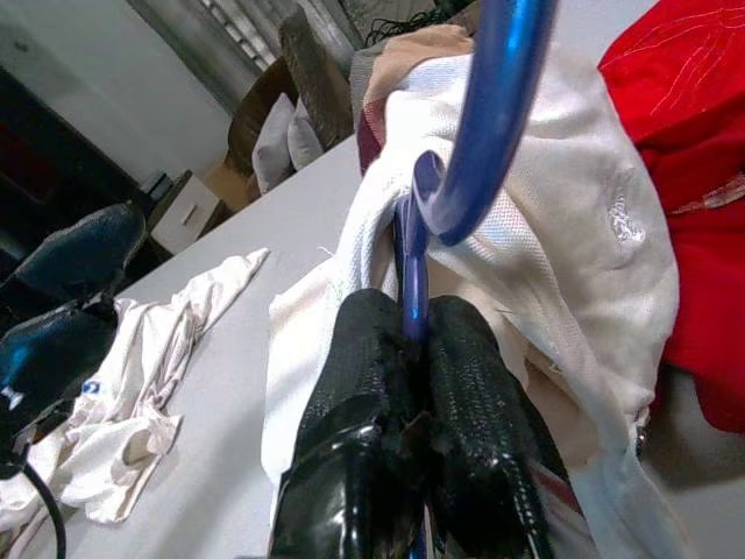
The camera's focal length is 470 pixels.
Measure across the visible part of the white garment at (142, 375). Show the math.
Actual size ≈ 33.7 cm
Edge pixels: (68, 504), (201, 273)
Size in pixels = √((201 - 68)² + (504 - 273)²) = 267 px
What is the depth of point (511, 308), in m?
0.113
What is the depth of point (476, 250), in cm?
11.1
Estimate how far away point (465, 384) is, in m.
0.066
